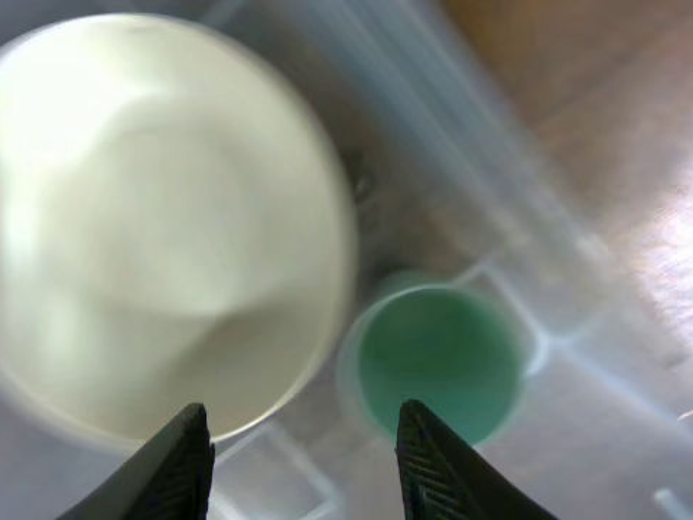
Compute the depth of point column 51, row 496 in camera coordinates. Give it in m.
approximately 0.321 m
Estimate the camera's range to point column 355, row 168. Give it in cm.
approximately 27.6 cm
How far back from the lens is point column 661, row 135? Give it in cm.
approximately 27.5 cm
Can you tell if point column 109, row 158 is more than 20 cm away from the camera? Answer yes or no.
yes
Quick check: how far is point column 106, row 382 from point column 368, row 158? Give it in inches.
approximately 7.7 in
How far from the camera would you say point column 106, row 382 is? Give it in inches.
approximately 9.9 in
